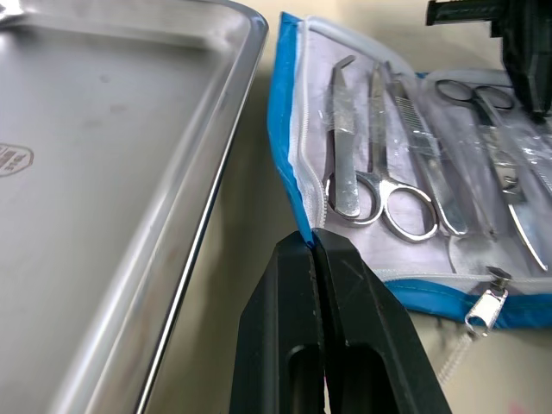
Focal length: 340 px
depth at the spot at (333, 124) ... 15 centimetres
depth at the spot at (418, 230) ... 13 centimetres
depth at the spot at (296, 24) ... 19 centimetres
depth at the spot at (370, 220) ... 12 centimetres
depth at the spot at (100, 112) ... 18 centimetres
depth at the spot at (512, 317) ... 11 centimetres
